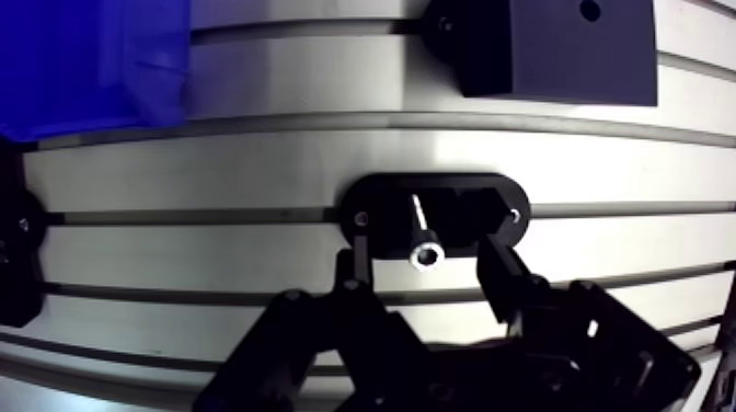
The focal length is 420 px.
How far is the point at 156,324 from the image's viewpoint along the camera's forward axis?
24.1 centimetres

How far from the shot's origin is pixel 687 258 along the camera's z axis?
23.6 centimetres

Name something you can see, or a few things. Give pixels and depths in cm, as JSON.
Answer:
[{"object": "black block", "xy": [552, 50], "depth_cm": 14.0}, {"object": "blue bin", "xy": [87, 56], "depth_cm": 19.9}, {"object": "black oval cradle", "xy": [378, 206], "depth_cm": 21.5}, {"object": "slotted table", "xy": [219, 247], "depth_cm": 23.0}]

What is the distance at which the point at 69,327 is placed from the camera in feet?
0.797

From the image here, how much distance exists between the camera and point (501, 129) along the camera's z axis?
0.219 meters

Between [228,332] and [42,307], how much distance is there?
15.1 centimetres

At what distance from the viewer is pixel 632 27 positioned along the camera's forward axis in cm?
13.6

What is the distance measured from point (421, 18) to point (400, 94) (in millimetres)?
44

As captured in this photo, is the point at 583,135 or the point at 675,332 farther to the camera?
the point at 675,332

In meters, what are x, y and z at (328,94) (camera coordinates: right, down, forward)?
(-0.012, -0.059, 0.211)

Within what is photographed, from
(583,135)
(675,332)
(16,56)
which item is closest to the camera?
(16,56)

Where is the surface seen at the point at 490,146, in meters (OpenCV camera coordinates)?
(0.075, -0.035, 0.218)

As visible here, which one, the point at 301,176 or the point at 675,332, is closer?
the point at 301,176

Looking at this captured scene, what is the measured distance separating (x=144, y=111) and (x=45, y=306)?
0.193 metres

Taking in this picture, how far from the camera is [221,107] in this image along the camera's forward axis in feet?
0.695

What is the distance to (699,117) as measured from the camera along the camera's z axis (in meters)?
0.213

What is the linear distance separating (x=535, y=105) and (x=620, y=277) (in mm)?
136

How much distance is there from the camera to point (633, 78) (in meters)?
0.141
